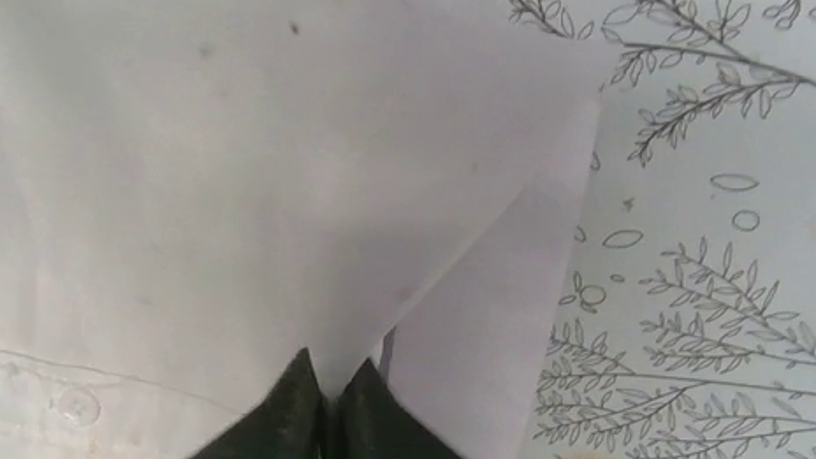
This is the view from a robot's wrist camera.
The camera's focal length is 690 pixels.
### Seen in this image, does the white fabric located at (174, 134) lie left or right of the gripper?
left

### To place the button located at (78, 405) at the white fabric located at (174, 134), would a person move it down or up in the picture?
up

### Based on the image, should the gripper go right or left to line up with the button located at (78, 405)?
left

